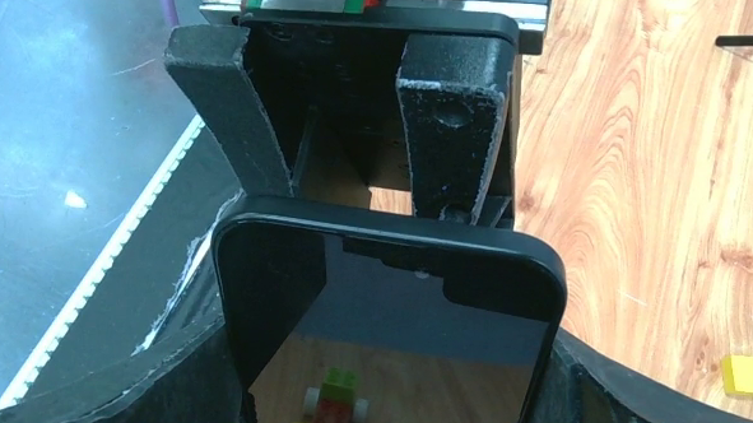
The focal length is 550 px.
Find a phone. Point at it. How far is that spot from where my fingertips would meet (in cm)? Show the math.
Where the fingertips would meet: at (384, 321), depth ~ 14.9 cm
Phone: at (394, 310), depth ~ 11.7 cm
Ahead = object depth - fingertip depth = 11.7 - 14.9 = -3.2 cm
Right of the fingertips ~ 0.3 cm
Down from the fingertips ~ -0.6 cm
Straight-line distance = sqrt(ahead**2 + right**2 + down**2) = sqrt((-3.2)**2 + 0.3**2 + (-0.6)**2) = 3.3 cm
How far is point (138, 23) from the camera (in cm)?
45.9
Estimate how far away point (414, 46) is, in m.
0.109
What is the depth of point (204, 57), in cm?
11.7
